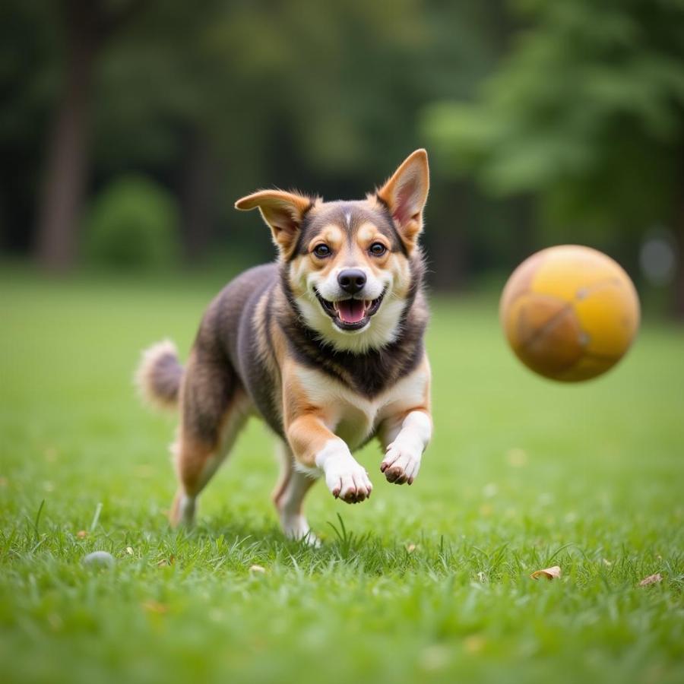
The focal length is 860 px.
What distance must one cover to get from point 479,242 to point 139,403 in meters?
40.1

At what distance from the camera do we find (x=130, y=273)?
3831 centimetres

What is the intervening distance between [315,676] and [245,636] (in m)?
0.38

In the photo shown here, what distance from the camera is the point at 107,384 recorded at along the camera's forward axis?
13180 mm

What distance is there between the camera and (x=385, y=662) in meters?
2.79

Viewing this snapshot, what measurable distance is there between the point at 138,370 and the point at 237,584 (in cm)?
316

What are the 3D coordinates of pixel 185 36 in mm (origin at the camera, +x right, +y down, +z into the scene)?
(-6917, -13515, 37969)

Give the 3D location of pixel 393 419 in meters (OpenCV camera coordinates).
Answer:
(0.29, 0.44, 4.86)

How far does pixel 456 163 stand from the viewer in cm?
3278

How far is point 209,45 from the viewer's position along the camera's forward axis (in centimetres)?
3738

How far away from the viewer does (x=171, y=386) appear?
643cm

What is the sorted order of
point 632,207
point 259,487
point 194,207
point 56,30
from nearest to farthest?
1. point 259,487
2. point 632,207
3. point 56,30
4. point 194,207

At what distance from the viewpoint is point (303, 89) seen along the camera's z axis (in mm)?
39969

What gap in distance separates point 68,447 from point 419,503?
3676mm

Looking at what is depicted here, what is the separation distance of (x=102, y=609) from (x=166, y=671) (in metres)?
0.55

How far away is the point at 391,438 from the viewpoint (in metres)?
4.87

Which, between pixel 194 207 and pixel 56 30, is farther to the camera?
pixel 194 207

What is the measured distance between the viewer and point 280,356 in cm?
498

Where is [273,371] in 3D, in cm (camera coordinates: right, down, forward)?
(-41, 18, 513)

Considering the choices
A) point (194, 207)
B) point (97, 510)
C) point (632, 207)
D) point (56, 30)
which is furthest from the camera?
point (194, 207)

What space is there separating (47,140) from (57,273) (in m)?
12.9

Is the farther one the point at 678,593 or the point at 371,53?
the point at 371,53
